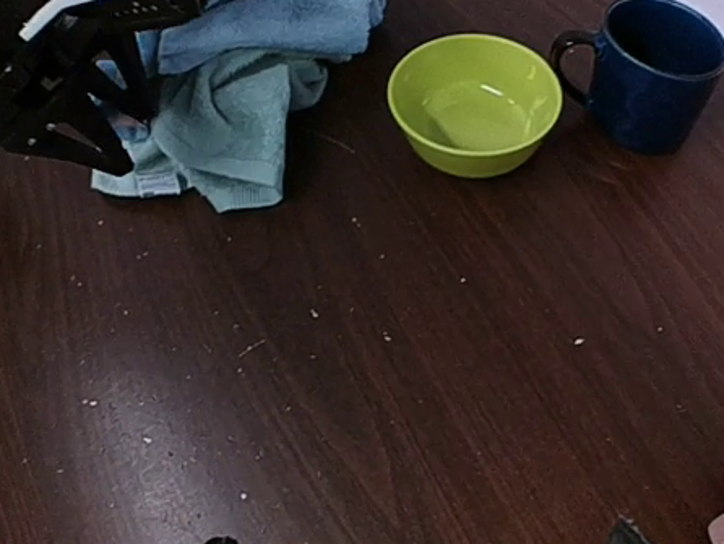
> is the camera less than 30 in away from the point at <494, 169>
Yes.
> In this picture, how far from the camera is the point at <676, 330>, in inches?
11.6 in.
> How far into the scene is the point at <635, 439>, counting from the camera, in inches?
10.7 in.
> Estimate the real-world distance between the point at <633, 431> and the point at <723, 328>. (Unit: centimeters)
9.2 cm.
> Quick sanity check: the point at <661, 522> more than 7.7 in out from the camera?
Yes.
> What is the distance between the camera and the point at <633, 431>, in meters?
0.273 m.
